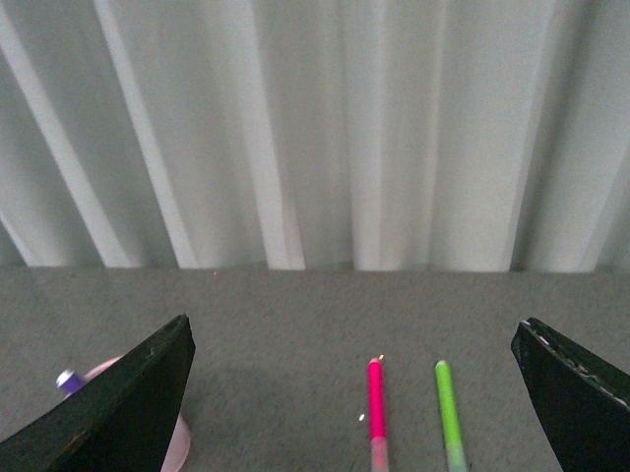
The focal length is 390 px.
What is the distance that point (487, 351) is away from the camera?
1.531ft

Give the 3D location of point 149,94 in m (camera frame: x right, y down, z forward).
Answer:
(-0.212, -0.187, 0.498)

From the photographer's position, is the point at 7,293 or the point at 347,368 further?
the point at 7,293

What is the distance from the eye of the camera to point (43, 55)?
49.7 centimetres

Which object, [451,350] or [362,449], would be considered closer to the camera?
[362,449]

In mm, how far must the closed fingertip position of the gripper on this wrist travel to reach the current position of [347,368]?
390

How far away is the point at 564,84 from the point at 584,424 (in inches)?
20.76

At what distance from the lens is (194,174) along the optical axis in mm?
582

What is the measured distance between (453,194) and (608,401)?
1.728 ft

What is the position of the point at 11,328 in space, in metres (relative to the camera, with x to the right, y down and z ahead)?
(-0.456, 0.133, 0.583)

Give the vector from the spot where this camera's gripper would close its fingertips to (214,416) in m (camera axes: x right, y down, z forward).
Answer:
(-0.119, 0.171, 0.329)

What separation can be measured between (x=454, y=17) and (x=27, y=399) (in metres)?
0.682

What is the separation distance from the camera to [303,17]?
469mm

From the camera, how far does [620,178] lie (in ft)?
1.604

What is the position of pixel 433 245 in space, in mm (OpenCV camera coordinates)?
(193, 7, 638)

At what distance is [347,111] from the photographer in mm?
523

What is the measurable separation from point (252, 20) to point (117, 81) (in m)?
0.198

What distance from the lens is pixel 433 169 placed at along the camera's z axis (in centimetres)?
56.7

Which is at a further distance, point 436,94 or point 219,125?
point 219,125

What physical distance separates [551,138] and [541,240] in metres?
0.158

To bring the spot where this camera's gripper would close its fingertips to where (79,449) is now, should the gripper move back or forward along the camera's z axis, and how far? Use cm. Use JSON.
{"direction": "back", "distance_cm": 3.9}

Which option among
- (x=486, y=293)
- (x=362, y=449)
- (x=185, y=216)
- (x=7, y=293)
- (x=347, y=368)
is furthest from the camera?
(x=7, y=293)

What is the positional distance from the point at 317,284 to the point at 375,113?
26.5 cm

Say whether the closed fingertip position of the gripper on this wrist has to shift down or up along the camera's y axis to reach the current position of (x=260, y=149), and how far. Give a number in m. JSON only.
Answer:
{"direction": "up", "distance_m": 0.146}

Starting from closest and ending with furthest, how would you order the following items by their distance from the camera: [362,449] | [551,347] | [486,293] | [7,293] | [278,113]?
[551,347] → [362,449] → [278,113] → [486,293] → [7,293]

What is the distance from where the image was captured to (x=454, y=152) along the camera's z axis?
0.534 meters

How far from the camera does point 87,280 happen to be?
669 millimetres
